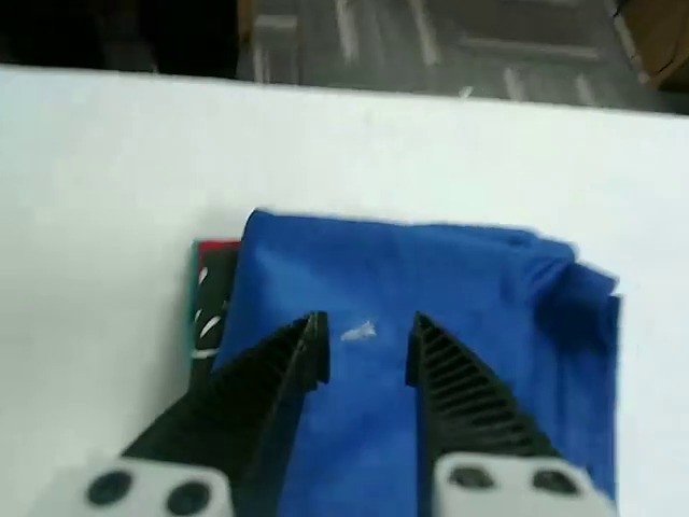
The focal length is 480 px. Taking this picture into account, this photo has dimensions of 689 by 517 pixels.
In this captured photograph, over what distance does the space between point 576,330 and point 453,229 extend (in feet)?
0.308

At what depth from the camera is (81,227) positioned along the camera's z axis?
0.272m

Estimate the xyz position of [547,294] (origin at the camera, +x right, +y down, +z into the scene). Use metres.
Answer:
(0.117, 0.022, 0.298)

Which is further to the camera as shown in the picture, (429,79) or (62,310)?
(429,79)

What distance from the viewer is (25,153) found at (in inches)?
11.04

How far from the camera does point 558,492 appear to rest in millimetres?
74

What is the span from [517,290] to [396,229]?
85mm

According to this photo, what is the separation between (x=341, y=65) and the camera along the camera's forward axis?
1.310 m

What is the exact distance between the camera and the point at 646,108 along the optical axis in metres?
1.471

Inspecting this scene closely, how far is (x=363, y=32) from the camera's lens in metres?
1.369

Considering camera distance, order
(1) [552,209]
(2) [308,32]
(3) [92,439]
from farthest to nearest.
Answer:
(2) [308,32] > (1) [552,209] > (3) [92,439]

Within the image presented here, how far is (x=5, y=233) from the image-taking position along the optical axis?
26.3 centimetres

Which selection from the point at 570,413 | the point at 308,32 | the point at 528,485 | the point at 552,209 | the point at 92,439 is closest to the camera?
the point at 528,485

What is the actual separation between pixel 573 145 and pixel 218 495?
0.366 meters

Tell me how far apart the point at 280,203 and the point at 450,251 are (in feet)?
0.354

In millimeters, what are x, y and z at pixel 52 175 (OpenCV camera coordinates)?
(-174, -48, 279)

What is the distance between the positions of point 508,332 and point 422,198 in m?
0.101

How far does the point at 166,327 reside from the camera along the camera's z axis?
26.1 cm

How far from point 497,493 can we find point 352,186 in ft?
0.842

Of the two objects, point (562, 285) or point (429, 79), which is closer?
point (562, 285)

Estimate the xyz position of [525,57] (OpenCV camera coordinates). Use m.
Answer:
(0.507, -0.600, 1.453)

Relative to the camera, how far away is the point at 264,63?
1267 millimetres
